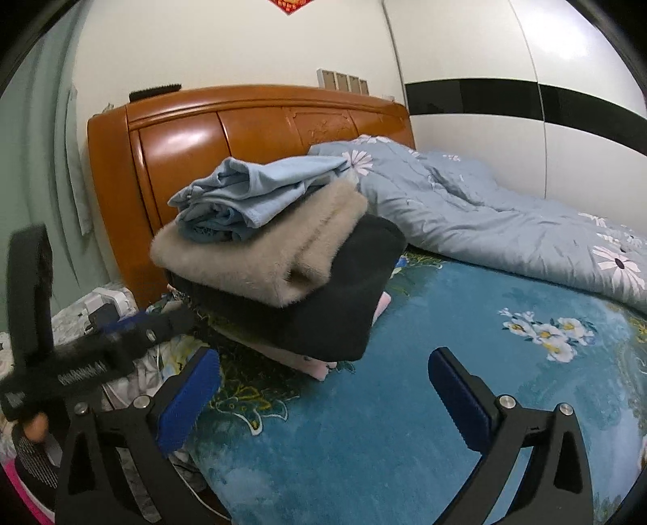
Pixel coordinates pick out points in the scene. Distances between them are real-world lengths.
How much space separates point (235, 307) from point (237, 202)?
0.375 ft

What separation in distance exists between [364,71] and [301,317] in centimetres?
155.9

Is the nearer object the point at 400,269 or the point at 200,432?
the point at 200,432

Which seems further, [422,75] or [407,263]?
[422,75]

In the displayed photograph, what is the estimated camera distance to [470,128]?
3.966ft

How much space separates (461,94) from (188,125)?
1633 millimetres

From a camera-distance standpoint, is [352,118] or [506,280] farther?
[352,118]

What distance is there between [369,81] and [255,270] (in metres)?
1.530

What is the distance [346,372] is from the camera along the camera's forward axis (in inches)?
13.23

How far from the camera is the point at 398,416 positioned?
256mm

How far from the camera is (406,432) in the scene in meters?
0.233

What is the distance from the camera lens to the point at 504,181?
1.190 m

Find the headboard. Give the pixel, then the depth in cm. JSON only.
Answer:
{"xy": [251, 120], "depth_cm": 65.7}

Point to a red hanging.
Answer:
[289, 3]

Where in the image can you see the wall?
[227,48]

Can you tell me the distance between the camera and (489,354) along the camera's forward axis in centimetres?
30.5

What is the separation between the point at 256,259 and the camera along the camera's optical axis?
0.217 meters

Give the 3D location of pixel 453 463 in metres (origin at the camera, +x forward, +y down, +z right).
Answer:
(0.180, 0.196, 0.137)

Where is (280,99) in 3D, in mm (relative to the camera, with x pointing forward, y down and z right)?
(711, -635, -151)

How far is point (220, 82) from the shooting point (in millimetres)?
663
